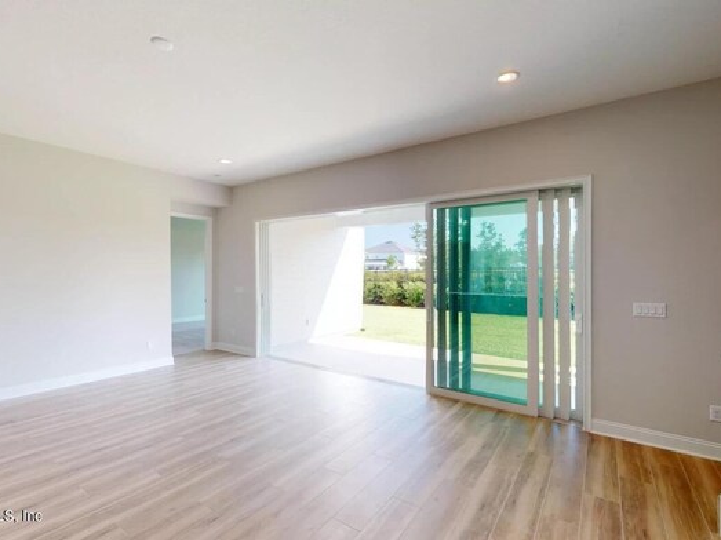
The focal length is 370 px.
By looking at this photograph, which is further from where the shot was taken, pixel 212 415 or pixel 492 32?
pixel 212 415

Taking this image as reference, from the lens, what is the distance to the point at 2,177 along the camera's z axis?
150 inches

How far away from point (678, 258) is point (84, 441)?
5.00 meters

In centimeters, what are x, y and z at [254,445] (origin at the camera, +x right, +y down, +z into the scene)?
(-87, 143, 293)

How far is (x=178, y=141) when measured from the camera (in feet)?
13.3

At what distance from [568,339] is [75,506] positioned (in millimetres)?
4007

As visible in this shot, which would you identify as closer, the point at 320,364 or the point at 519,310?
the point at 519,310

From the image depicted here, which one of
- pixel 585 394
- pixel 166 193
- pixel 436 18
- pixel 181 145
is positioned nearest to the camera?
pixel 436 18

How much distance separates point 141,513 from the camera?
207 cm

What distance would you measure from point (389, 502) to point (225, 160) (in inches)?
170

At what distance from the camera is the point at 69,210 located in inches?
170

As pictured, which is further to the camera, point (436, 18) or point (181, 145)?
point (181, 145)

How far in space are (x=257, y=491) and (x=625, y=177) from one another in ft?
12.2

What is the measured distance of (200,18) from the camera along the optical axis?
207cm

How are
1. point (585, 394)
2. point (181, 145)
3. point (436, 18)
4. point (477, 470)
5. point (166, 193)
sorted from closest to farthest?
point (436, 18), point (477, 470), point (585, 394), point (181, 145), point (166, 193)

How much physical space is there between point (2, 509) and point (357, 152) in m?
4.32

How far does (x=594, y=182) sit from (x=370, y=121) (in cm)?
209

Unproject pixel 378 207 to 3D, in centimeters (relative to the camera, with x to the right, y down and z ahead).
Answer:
(21, -80, 469)

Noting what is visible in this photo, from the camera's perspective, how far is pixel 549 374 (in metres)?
3.65

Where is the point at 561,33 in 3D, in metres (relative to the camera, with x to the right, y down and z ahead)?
(1.22, -1.44, 2.30)

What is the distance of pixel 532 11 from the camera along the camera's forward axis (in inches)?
82.6

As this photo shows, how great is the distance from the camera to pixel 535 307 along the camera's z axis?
3631mm

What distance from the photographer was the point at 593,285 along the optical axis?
3.32m
